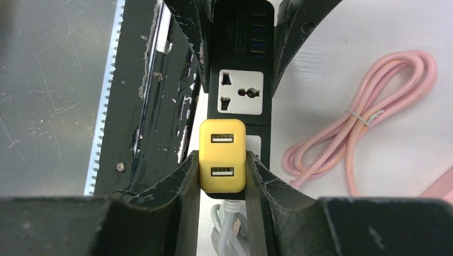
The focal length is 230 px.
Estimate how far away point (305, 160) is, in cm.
25.0
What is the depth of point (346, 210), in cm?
3.3
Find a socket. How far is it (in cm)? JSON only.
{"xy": [241, 84], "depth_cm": 17.5}
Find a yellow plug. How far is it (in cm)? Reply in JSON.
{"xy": [222, 132], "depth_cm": 12.7}
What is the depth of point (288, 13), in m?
0.141
